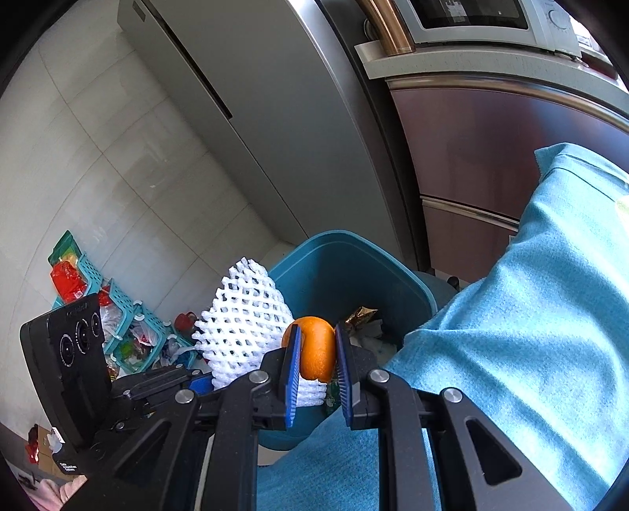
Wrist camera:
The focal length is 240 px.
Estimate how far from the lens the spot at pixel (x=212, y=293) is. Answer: 137.4 cm
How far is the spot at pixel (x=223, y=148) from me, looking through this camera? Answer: 93.3 cm
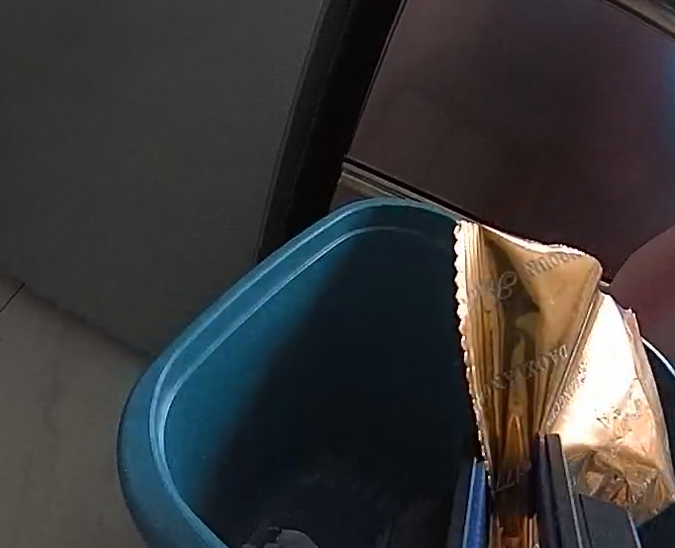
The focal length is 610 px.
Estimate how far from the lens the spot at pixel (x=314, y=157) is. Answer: 72.7 cm
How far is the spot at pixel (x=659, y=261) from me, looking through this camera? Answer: 44.6 cm
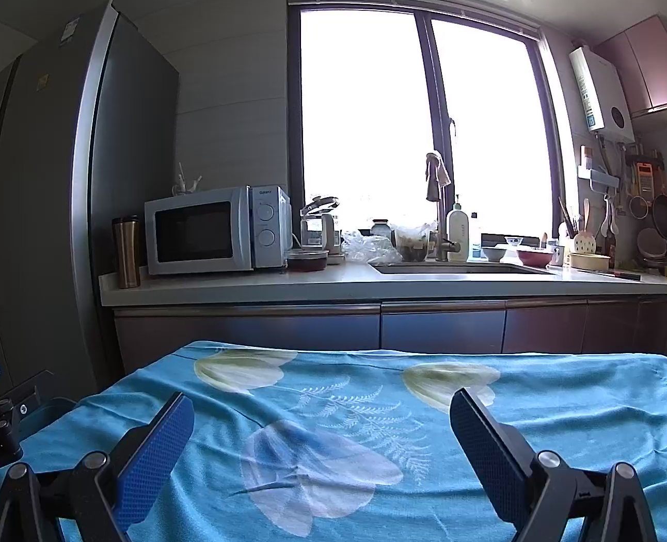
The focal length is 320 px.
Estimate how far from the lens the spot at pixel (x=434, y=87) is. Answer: 132.3 cm
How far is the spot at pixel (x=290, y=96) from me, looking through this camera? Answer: 127.5 cm
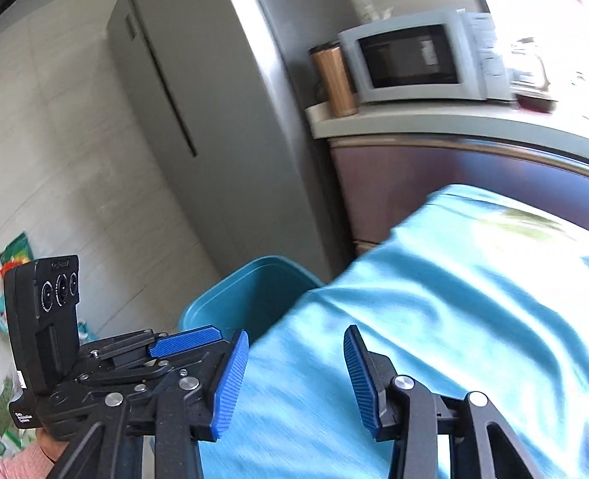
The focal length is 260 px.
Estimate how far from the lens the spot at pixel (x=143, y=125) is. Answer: 107.1 cm
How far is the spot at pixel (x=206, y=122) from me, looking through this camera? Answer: 75.9 cm
